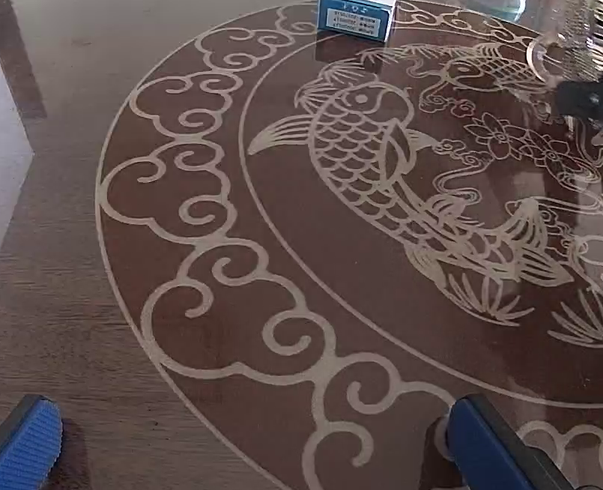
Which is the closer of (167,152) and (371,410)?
(371,410)

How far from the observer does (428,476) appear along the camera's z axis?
0.105 m

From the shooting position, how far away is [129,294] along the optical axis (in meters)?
0.131

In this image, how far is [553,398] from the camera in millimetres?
120

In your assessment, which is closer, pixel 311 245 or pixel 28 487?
pixel 28 487

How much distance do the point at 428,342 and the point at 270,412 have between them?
1.98 inches

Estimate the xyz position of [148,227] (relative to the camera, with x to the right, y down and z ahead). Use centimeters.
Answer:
(-5.1, -0.6, 14.7)

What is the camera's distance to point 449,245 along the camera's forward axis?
0.153 meters

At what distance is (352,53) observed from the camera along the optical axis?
0.228 meters

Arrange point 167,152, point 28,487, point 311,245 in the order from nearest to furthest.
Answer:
point 28,487
point 311,245
point 167,152

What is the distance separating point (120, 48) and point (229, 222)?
0.473 ft

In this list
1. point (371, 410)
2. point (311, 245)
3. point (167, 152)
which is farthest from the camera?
point (167, 152)

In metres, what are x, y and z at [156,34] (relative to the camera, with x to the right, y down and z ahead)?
(-0.079, -0.120, 0.232)

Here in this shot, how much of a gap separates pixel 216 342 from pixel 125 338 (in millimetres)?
26

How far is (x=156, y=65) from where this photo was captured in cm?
21.0

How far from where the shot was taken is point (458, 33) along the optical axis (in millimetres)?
264

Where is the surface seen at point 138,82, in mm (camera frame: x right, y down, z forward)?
(-76, -79, 200)

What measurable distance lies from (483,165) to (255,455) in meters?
0.144

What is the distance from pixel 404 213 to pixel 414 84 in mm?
90

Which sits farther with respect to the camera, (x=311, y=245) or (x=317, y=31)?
(x=317, y=31)

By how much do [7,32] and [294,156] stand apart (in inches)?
9.26

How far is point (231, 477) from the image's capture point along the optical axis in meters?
0.102

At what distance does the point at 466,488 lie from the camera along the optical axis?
10.3 centimetres
